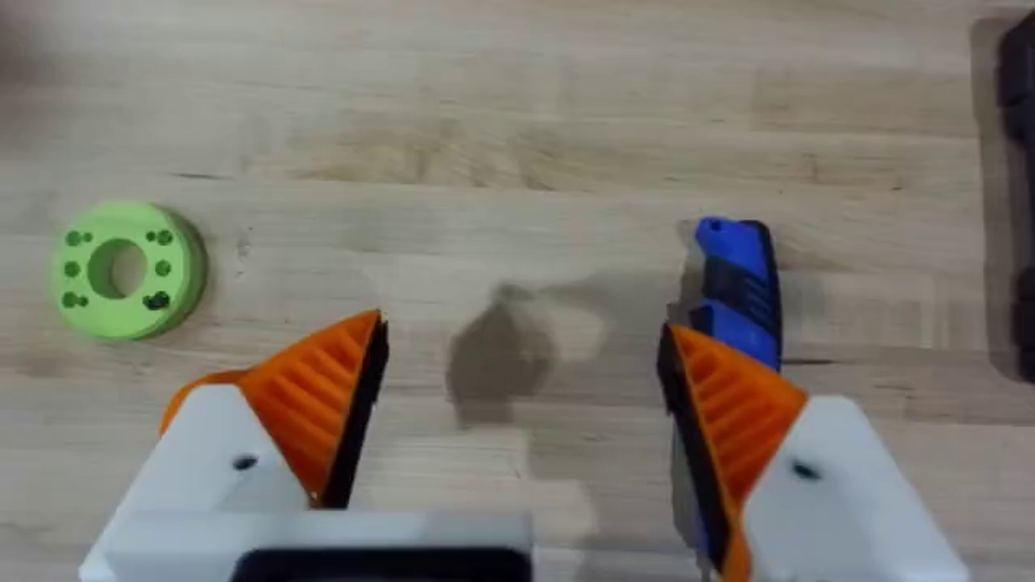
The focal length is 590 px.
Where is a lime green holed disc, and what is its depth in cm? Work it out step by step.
Position in the image: (125, 269)
Opposite edges: (130, 202), (130, 338)
Size in pixels = 338 - 202 = 136 px
Actual size ~ 8.5 cm
Distance = focal length * actual size / size in pixels = 590 * 8.5 / 136 = 36.9 cm
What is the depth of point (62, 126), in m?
0.395
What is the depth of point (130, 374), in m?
0.383
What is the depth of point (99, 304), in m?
0.367
